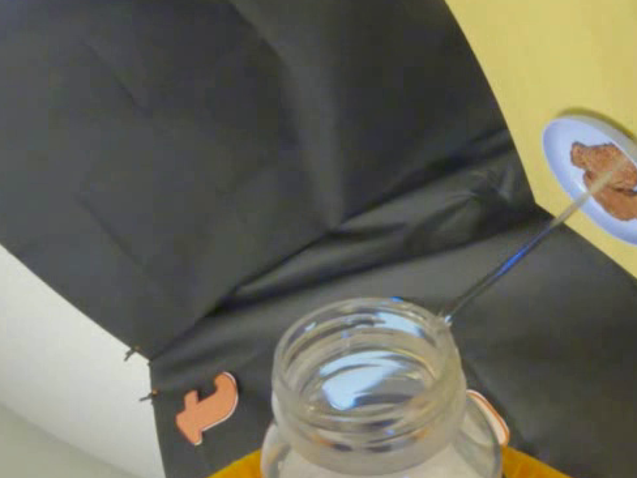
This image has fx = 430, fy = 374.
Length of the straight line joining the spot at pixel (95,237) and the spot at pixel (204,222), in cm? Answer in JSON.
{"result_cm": 38.8}
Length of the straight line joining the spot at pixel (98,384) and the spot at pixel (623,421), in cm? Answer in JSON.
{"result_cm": 228.3}
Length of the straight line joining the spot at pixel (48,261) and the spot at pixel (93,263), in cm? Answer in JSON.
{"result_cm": 19.4}
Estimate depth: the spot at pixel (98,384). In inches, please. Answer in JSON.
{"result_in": 76.5}
